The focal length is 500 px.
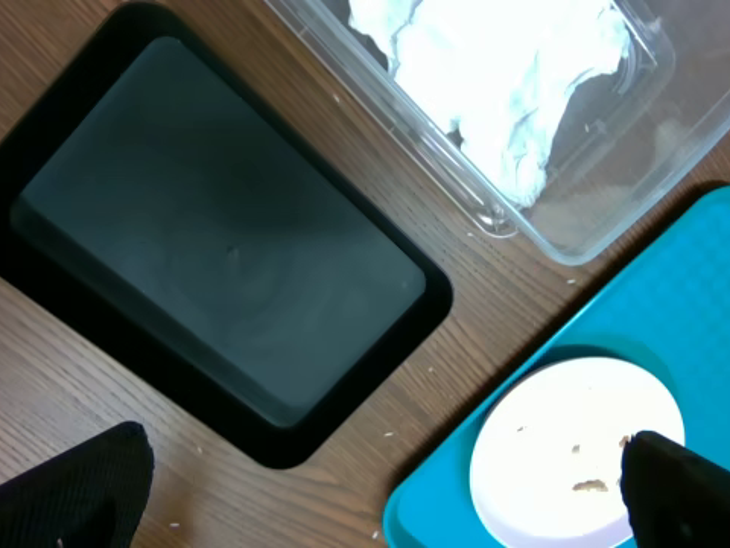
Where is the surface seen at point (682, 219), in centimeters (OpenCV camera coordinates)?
(24.9, -4.2, 37.3)

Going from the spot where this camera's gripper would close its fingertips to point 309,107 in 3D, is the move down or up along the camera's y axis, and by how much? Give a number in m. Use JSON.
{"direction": "up", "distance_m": 0.146}

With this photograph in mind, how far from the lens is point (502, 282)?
14.84 inches

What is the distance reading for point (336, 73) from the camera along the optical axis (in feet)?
1.090

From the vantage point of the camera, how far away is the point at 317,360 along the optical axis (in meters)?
0.375

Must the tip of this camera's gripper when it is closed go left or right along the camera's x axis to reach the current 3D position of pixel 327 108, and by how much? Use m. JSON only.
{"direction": "left", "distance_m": 0.029}

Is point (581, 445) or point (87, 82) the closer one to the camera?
point (87, 82)

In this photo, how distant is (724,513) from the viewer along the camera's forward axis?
2.56 inches

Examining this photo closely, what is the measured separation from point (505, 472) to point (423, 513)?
78mm

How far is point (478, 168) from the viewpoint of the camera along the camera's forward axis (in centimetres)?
35.0

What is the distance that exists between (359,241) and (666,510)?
0.292 meters

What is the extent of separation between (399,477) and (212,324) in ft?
0.639

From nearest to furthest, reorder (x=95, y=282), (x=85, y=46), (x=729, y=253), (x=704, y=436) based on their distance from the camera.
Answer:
(x=85, y=46), (x=95, y=282), (x=729, y=253), (x=704, y=436)

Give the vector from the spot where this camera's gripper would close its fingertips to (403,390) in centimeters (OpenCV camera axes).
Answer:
(2.7, 5.7, 29.3)

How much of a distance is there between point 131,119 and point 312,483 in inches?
11.71

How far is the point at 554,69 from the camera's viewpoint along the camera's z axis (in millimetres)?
331

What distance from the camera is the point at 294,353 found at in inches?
14.64

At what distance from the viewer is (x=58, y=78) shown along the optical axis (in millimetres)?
315

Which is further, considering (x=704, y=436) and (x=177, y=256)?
(x=704, y=436)

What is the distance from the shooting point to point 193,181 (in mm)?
338

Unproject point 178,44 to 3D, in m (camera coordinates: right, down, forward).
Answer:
(-0.118, -0.145, 0.319)

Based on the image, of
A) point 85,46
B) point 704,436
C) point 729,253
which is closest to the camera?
point 85,46

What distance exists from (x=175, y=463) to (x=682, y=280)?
0.428m

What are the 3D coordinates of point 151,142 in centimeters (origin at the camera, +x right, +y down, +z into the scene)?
(-13.9, -8.6, 33.0)

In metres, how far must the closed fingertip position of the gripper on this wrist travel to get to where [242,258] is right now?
0.277

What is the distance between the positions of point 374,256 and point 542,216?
0.130 m

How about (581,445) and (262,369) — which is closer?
(262,369)
